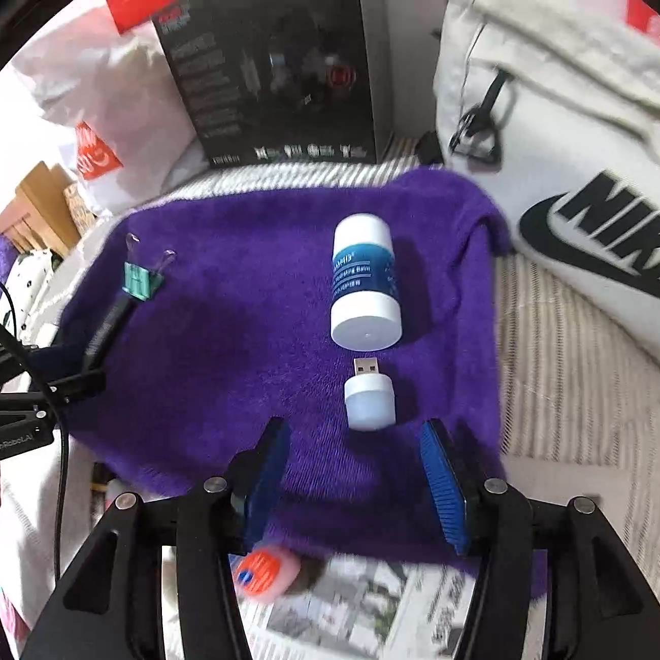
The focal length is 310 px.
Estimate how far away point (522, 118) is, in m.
0.123
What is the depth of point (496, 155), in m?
0.149
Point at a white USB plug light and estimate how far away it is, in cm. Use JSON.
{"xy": [369, 396], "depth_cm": 13.9}
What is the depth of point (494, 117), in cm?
13.3
